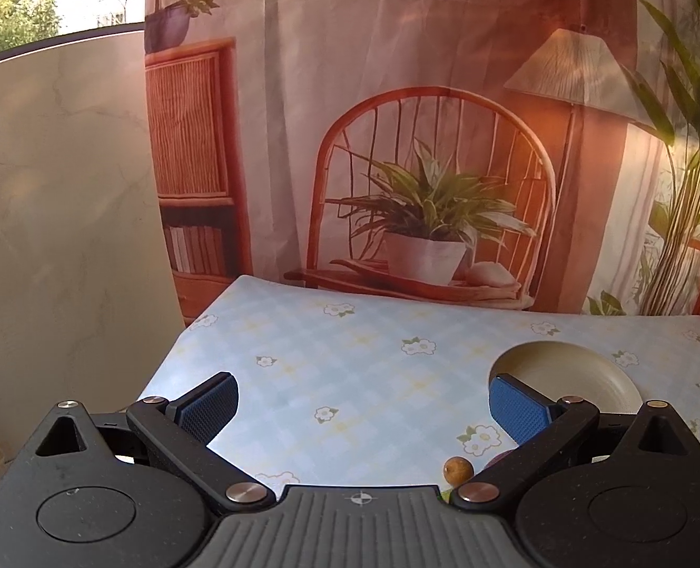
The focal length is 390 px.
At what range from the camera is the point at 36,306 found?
0.729 metres

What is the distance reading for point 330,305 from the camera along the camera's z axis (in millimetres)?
589

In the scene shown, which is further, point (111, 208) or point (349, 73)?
point (111, 208)

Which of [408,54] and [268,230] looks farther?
[268,230]

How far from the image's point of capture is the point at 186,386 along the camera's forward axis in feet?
1.395

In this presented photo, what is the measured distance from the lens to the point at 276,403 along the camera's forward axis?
41.1 cm

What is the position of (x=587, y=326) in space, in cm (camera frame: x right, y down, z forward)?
(36.8, 6.6, 53.4)

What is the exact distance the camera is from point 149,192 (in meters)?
0.870

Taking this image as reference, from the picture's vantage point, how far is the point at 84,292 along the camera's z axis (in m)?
0.827

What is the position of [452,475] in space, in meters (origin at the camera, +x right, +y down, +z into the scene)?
(0.088, 0.167, 0.309)

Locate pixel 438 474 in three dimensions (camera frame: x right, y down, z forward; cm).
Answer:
(8.1, 17.7, 33.1)

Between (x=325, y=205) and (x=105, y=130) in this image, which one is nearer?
(x=325, y=205)

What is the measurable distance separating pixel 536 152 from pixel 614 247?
238 millimetres

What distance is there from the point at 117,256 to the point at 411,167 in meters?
0.740

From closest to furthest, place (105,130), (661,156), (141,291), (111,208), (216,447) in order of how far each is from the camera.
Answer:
(216,447)
(661,156)
(105,130)
(111,208)
(141,291)

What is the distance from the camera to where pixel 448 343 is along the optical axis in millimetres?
506

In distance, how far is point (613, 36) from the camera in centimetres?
41.7

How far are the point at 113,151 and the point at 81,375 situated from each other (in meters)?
0.596

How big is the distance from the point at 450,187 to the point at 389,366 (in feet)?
1.005

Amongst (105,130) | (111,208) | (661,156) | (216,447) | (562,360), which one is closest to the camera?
(216,447)

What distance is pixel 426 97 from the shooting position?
0.539 m

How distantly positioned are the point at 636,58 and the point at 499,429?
23.33 inches

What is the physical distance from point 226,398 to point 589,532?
0.115 metres
